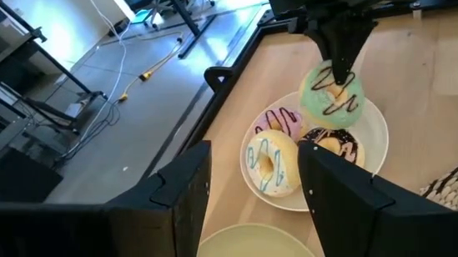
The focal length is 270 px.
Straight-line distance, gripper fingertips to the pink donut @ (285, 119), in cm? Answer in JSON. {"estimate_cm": 29.0}
